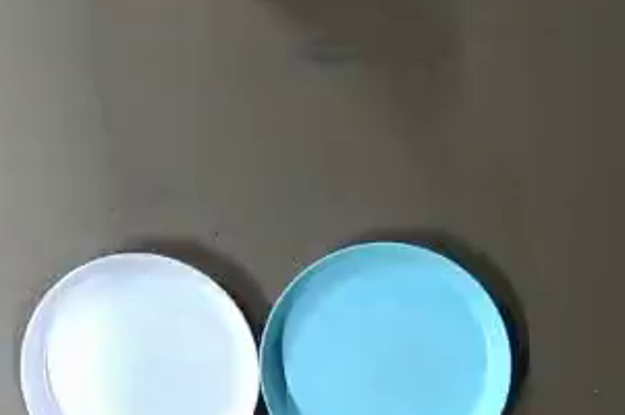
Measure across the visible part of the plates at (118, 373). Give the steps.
True size ≈ 18.4 cm
Opposite edges: (21, 373), (258, 373)
Size in the image = 258 - 21 = 237 px
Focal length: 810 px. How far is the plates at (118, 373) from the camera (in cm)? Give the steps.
Depth = focal length · true size / size in the image = 810 · 18.4 / 237 = 62.9 cm
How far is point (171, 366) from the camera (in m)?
0.618
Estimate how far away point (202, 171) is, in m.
0.607
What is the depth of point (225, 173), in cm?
60.5
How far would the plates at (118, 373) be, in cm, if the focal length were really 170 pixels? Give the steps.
Depth = focal length · true size / size in the image = 170 · 18.4 / 237 = 13.2 cm
